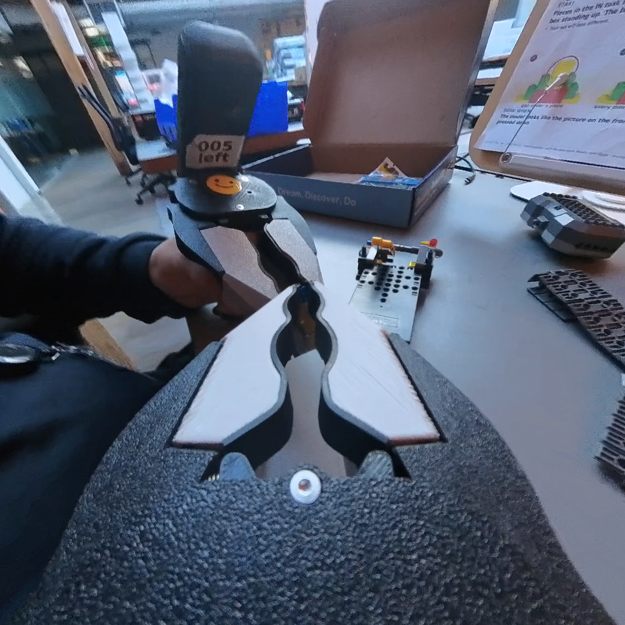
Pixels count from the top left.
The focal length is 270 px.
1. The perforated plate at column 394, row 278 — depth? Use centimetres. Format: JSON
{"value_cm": 26.9}
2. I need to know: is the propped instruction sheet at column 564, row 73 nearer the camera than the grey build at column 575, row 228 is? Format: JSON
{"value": false}
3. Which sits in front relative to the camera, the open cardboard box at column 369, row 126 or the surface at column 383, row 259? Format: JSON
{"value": "surface at column 383, row 259"}
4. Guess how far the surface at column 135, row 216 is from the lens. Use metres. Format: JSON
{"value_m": 2.733}
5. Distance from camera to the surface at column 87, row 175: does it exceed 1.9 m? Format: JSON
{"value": true}
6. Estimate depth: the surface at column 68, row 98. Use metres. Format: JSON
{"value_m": 4.660}
